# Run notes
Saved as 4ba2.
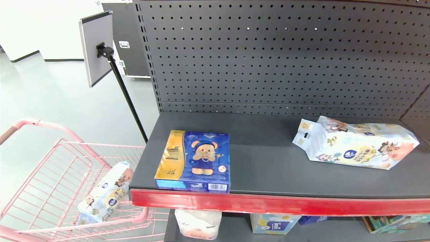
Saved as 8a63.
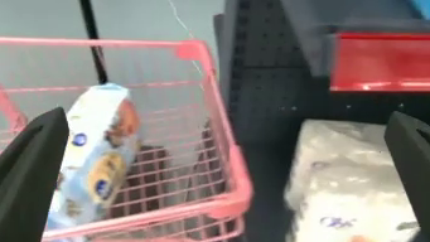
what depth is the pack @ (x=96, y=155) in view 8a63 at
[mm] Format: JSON {"value_mm": 534}
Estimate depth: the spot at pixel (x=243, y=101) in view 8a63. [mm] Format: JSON {"value_mm": 719}
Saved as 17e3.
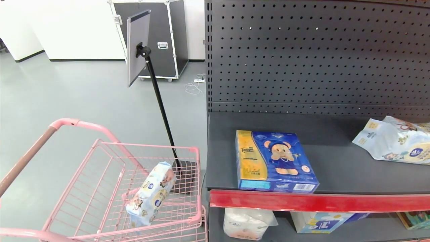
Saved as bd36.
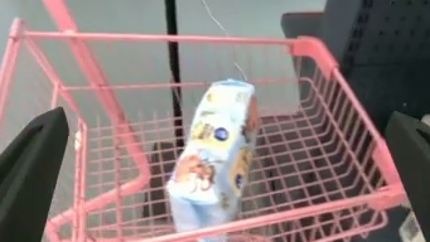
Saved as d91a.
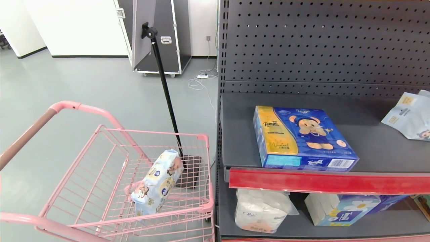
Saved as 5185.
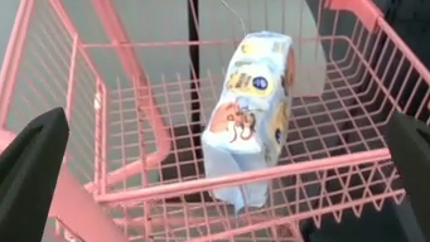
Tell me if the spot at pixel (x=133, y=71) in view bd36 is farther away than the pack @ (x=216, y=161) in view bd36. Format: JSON {"value": true}
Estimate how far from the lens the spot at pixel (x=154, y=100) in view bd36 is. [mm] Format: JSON {"value_mm": 1574}
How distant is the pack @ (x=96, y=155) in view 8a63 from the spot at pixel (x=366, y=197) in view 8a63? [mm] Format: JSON {"value_mm": 342}
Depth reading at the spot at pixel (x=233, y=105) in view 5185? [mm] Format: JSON {"value_mm": 473}
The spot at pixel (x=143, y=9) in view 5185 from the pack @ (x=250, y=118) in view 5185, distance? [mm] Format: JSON {"value_mm": 1532}
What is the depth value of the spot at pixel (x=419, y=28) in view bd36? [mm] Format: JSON {"value_mm": 645}
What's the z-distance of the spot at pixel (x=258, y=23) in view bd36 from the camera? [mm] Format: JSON {"value_mm": 1984}
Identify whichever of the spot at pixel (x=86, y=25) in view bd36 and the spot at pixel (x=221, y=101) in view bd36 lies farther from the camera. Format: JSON {"value": "spot at pixel (x=86, y=25) in view bd36"}
